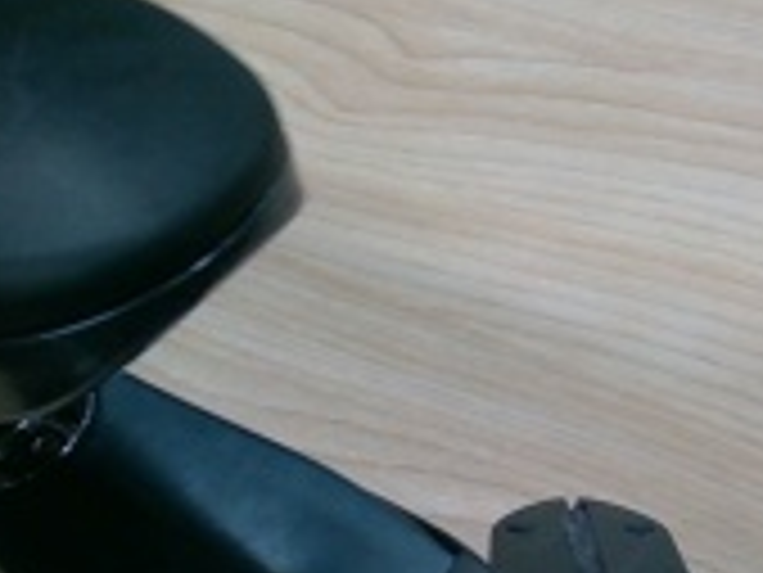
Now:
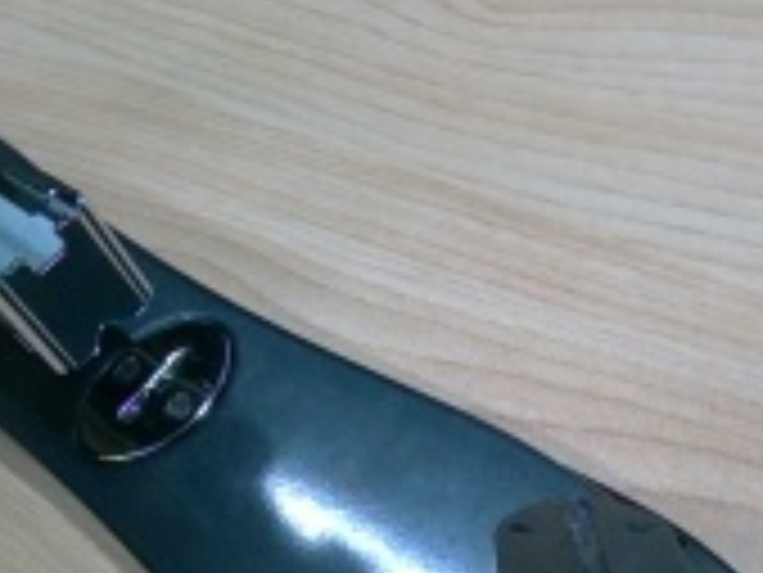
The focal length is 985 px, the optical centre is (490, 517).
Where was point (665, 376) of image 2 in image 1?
[464, 423]
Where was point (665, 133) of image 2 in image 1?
[477, 221]
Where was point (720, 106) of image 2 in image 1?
[523, 200]
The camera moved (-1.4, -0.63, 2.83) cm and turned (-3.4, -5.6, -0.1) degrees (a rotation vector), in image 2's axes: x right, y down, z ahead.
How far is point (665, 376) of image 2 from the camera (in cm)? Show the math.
Same point in image 1: (464, 423)
Lens distortion: small
Corrected for the turn = (464, 423) rotated by (3.4, 5.6, 0.1) degrees = (561, 363)
Disparity in x = 561 - 665 = -104 px
Pixels from centre = 561 - 490 = 71 px
Depth = (focal length * move right - pixels from centre * move ahead) / disparity = (985 * (-1.4) - 71 * 2.83) / (-104) = (-1379 - 200.93) / (-104) = -1579.93 / (-104) = 15.2 cm
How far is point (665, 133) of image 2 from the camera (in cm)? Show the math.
Same point in image 1: (477, 221)
Lens distortion: small
Corrected for the turn = (477, 221) rotated by (3.4, 5.6, 0.1) degrees = (575, 155)
Disparity in x = 575 - 665 = -90 px
Pixels from centre = 575 - 490 = 85 px
Depth = (focal length * move right - pixels from centre * move ahead) / disparity = (985 * (-1.4) - 85 * 2.83) / (-90) = (-1379 - 240.55) / (-90) = -1619.55 / (-90) = 18.0 cm
